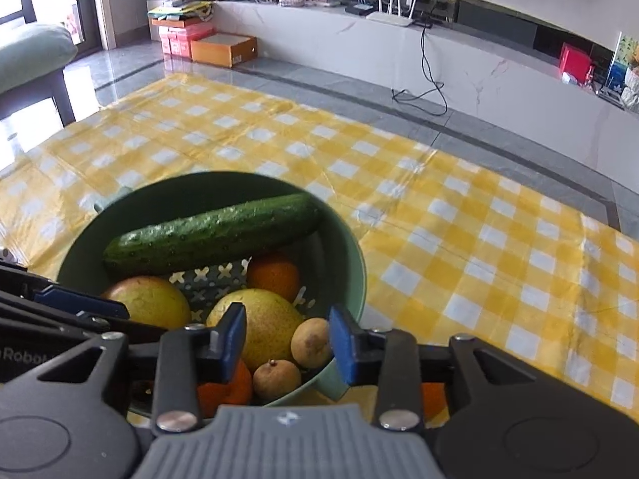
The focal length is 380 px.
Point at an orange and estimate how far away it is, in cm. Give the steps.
Location: (273, 273)
Edge pixels: (249, 264), (300, 282)
Apparent span = √((300 - 249)² + (282 - 264)²) = 54 px
Physical span ≈ 4.0 cm
Distance from the camera = focal length · physical span / apparent span = 380 · 4.0 / 54 = 28.1 cm
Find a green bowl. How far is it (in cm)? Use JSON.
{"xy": [329, 261], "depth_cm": 27.3}
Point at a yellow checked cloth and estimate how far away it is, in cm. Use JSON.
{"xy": [464, 249], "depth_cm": 34.7}
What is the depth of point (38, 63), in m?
0.653
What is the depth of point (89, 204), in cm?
39.1
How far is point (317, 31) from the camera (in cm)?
165.5
